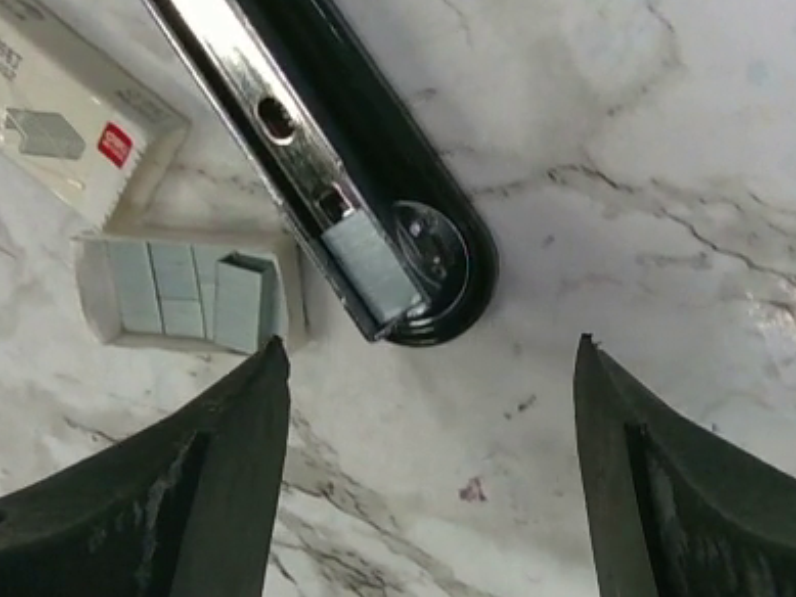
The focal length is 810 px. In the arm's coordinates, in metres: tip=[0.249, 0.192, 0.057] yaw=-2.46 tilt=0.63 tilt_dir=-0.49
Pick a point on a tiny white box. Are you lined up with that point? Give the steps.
Tiny white box: at (23, 80)
Going straight down, the gripper lands at: (478, 307)
Error right in the image ≈ -0.107 m
Error up in the image ≈ 0.049 m
Image right, in the arm's axes = (cos(yaw), sin(yaw)) = (cos(-2.46), sin(-2.46)) = (-0.777, -0.630)
Image up, in the arm's axes = (-sin(yaw), cos(yaw)) = (0.630, -0.777)
Move = error right · image right + error up · image up = -0.107 · (-0.777, -0.630) + 0.049 · (0.630, -0.777) = (0.114, 0.029) m
New position = tip + move = (0.249, 0.192) + (0.114, 0.029) = (0.363, 0.221) m
Length of the move = √(0.114² + 0.029²) = 0.118 m
Lined up (within 0.02 m)? 0.118 ≥ 0.02, so no
